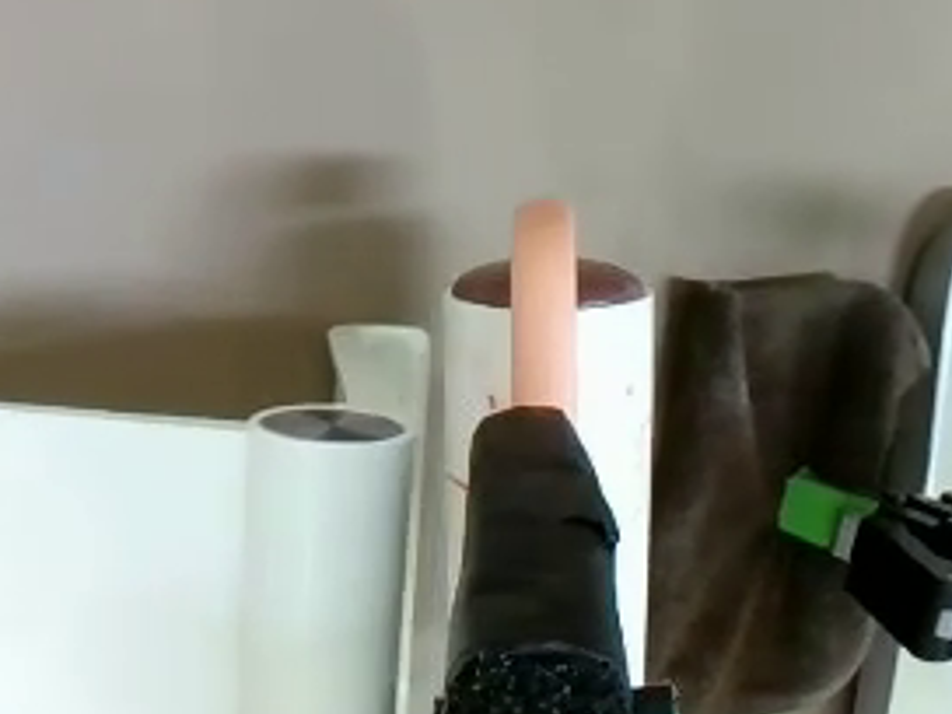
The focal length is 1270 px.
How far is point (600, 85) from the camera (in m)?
0.344
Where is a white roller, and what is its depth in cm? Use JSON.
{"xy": [327, 470], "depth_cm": 18.5}
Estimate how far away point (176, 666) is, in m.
0.206
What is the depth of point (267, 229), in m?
0.274
